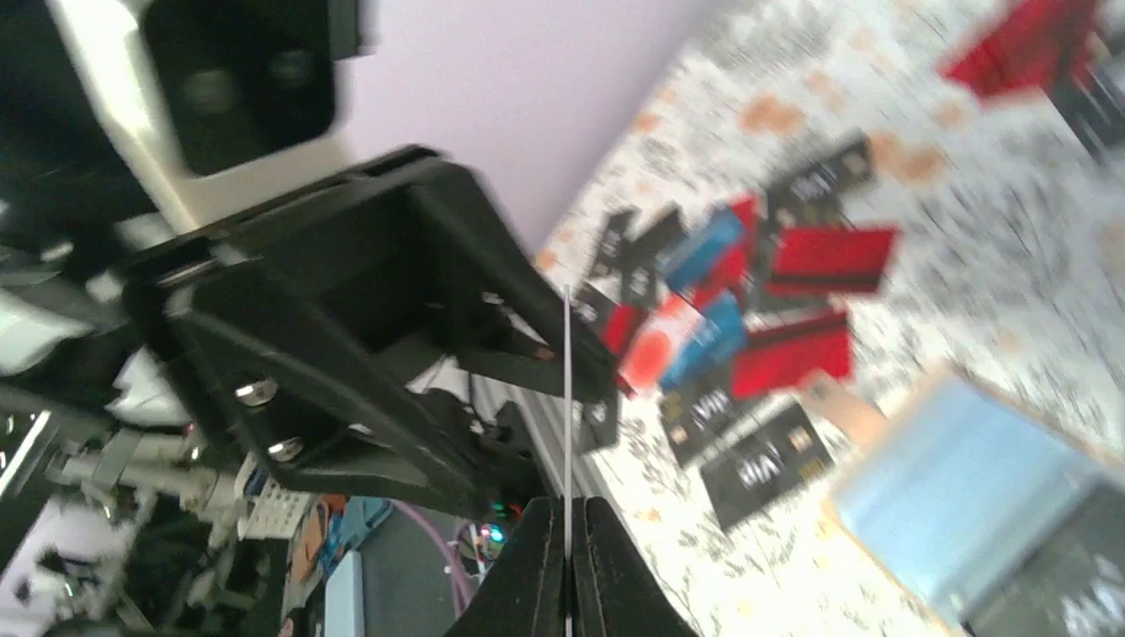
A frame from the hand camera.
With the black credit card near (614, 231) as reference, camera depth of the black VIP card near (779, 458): closer.
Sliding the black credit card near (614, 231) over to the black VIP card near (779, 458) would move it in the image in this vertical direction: down.
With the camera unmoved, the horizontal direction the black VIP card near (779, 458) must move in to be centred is left.
